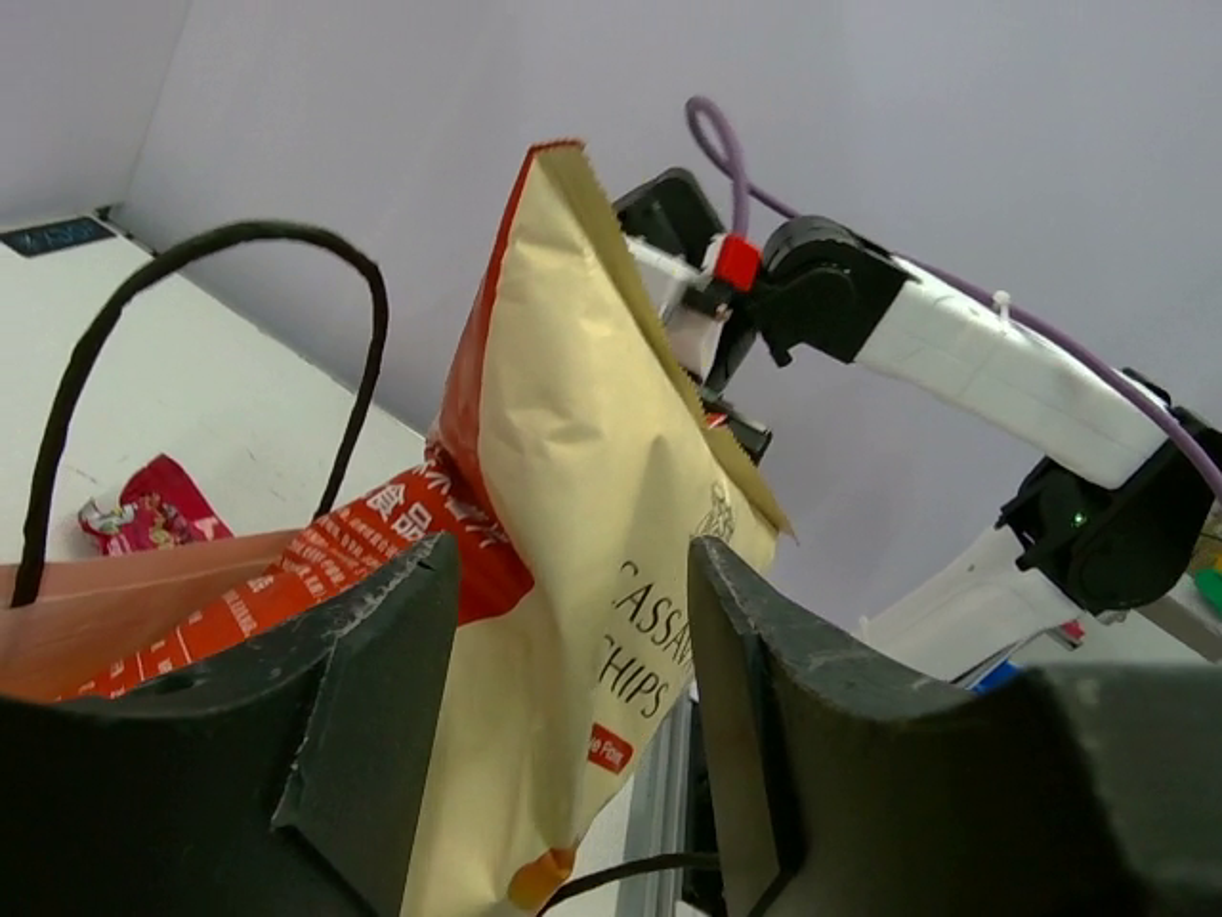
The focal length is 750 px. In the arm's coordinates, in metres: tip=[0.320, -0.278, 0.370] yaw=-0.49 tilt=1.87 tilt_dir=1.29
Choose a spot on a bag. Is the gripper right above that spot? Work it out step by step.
Bag: pixel (79, 616)
Where the gripper would land: (535, 593)
Error right in the image: about -0.087 m
Error up in the image: about 0.026 m (as if seen from straight overhead; perspective puts the point's pixel below the landing spot)
Image right, in the arm's axes = (cos(yaw), sin(yaw)) = (cos(-0.49), sin(-0.49)) = (0.882, -0.471)
Image up, in the arm's axes = (-sin(yaw), cos(yaw)) = (0.471, 0.882)
Move = error right * image right + error up * image up = -0.087 * (0.882, -0.471) + 0.026 * (0.471, 0.882) = (-0.064, 0.064) m
New position = tip + move = (0.320, -0.278) + (-0.064, 0.064) = (0.256, -0.214) m
Distance to move = sqrt((-0.064)^2 + 0.064^2) = 0.091 m
Lined up (within 0.02 m)? 0.091 >= 0.02, so no
